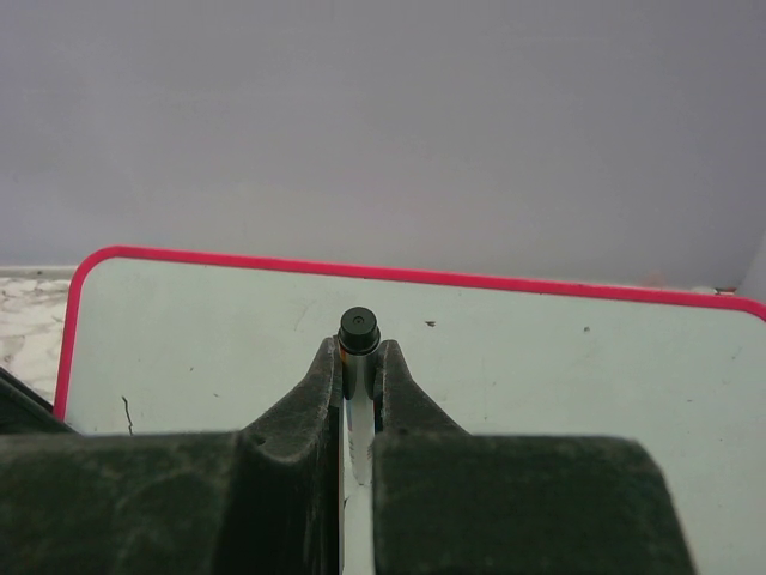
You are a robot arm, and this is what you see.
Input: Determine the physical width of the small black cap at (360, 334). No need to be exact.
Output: 1cm
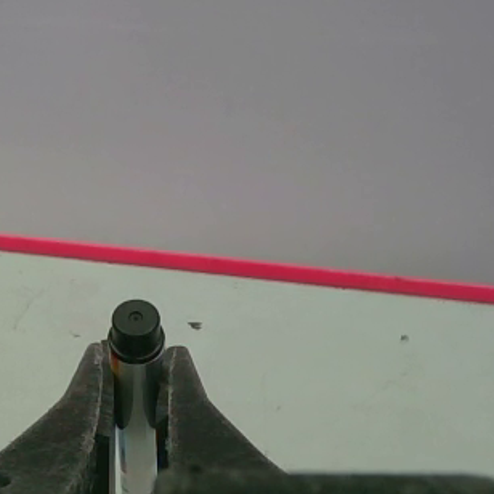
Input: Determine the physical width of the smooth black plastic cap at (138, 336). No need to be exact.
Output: 1cm
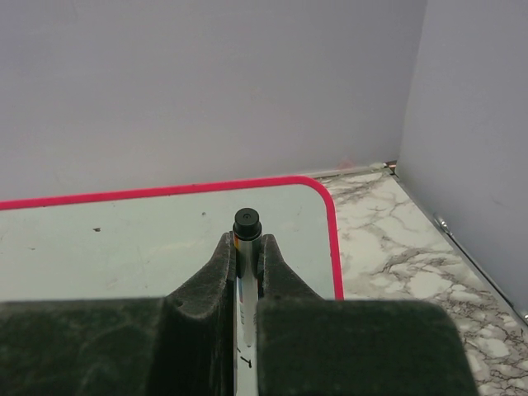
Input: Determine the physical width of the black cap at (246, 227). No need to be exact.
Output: 1cm
